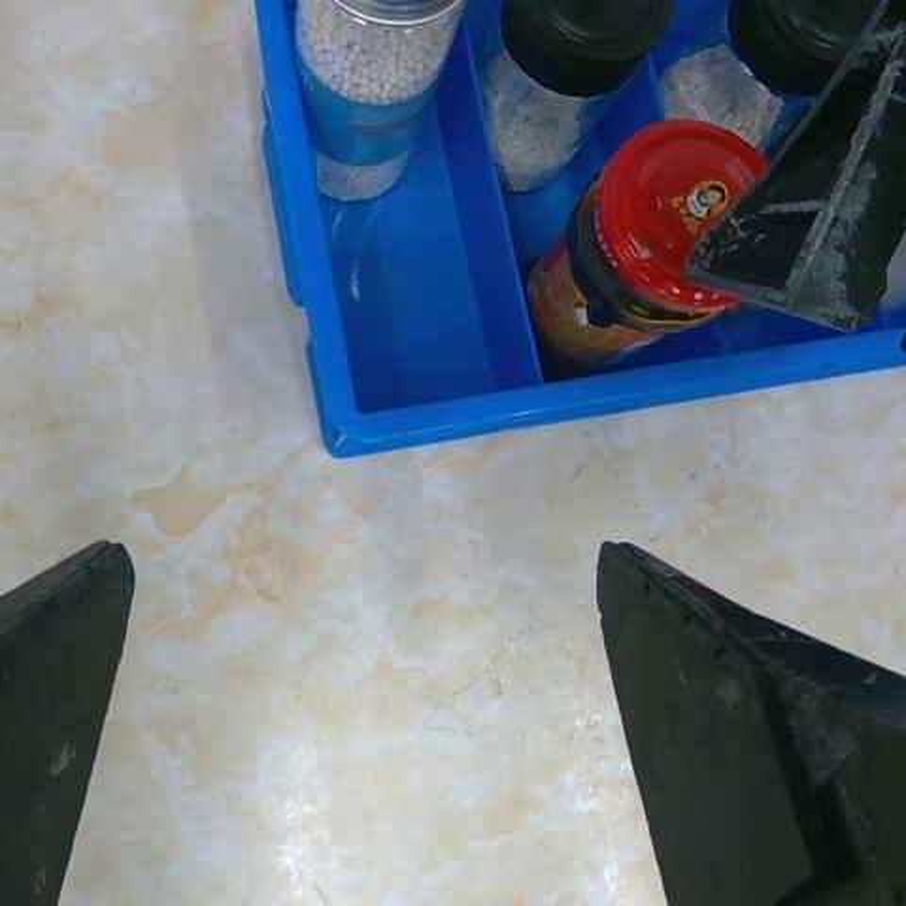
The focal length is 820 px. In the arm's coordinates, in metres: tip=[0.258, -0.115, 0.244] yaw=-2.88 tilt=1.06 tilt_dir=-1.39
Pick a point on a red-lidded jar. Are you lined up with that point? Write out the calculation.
Red-lidded jar: at (610, 297)
Going straight down, the gripper lands at: (291, 586)
Gap right in the image ≈ 0.104 m
Gap up in the image ≈ 0.098 m
Image right, in the arm's axes = (cos(yaw), sin(yaw)) = (cos(-2.88), sin(-2.88)) = (-0.966, -0.259)
Image up, in the arm's axes = (-sin(yaw), cos(yaw)) = (0.259, -0.966)
Move = gap right · image right + gap up · image up = 0.104 · (-0.966, -0.259) + 0.098 · (0.259, -0.966) = (-0.075, -0.122) m
Target = tip + move = (0.258, -0.115) + (-0.075, -0.122) = (0.183, -0.237) m
Distance to move = √((-0.075)² + (-0.122)²) = 0.143 m
Lined up (within 0.02 m)? 0.143 ≥ 0.02, so no
